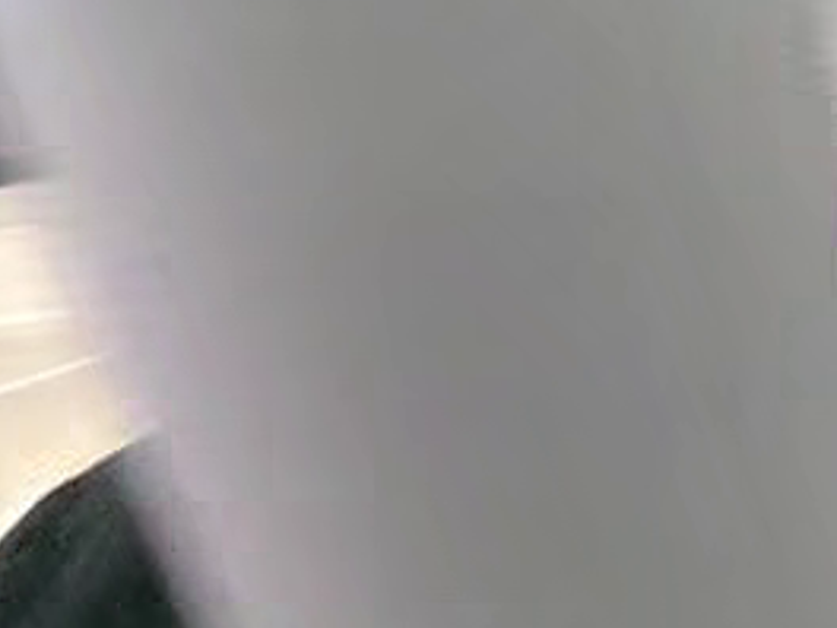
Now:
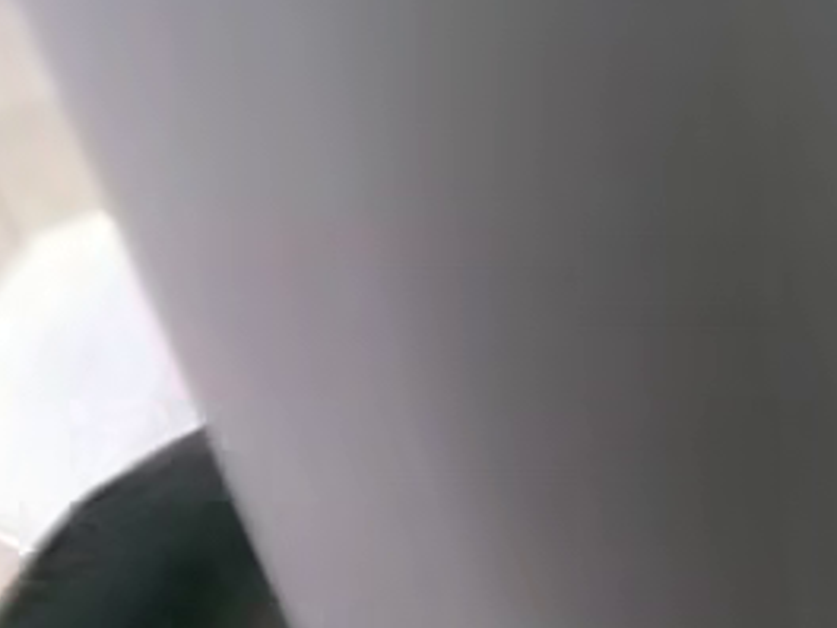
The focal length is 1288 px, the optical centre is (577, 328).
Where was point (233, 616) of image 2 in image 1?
on the gripper
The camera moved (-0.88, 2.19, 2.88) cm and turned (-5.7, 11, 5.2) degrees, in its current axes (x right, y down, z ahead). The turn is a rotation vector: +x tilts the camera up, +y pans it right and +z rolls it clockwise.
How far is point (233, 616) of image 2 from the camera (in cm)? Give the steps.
In image 1: it moves with the camera, so can't triangulate
Depth by eye ≈ 6.8 cm
